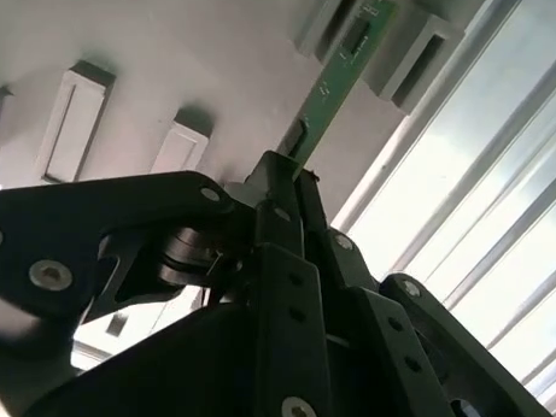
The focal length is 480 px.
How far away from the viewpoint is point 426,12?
0.588ft

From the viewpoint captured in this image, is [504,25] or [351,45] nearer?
[351,45]

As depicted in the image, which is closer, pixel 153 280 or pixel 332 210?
pixel 153 280

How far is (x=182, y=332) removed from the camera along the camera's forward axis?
7.9 centimetres

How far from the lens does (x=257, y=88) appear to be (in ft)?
0.673

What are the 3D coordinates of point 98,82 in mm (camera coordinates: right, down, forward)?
(-74, -52, 193)

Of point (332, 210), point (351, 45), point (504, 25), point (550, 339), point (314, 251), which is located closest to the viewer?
point (314, 251)

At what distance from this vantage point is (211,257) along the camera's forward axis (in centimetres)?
11.5

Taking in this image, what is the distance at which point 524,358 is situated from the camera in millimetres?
294

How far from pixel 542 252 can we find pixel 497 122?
0.081 m

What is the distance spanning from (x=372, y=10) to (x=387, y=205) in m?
0.109

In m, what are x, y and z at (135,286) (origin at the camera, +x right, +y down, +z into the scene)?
(-0.032, 0.018, 0.106)

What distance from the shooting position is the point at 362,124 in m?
0.215

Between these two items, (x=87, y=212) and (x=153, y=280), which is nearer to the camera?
(x=87, y=212)

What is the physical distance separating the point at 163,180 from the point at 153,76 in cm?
10.5

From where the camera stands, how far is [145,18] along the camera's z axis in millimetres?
190

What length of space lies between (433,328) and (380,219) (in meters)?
0.134

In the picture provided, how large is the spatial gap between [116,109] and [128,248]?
128mm

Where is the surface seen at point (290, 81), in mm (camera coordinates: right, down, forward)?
(5, -54, 204)

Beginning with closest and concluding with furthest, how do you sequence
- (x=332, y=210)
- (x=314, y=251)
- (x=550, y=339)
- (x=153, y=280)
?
(x=153, y=280), (x=314, y=251), (x=332, y=210), (x=550, y=339)

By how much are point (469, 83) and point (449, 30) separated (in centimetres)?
4.6

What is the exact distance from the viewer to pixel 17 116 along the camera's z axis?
208 mm

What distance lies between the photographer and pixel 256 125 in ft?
0.698
